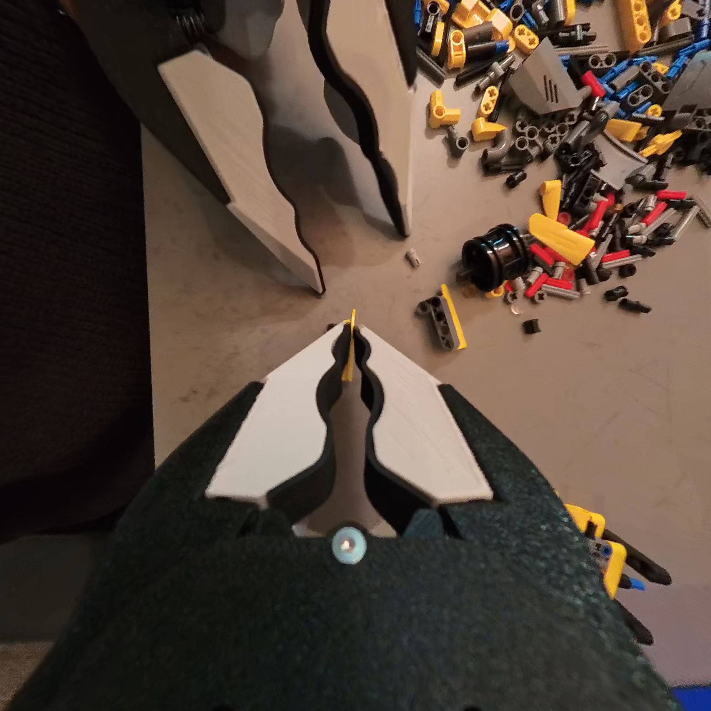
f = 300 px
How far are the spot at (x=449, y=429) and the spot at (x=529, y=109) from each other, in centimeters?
Close to 19.5 centimeters.

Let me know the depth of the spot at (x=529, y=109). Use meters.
Roughly 0.168 meters from the viewpoint.

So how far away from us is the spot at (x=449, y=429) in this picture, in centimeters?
8.0 centimeters.

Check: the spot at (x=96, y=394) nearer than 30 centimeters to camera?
yes

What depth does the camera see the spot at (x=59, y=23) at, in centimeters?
It's 14.1 centimeters away.

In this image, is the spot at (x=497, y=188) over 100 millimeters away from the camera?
yes

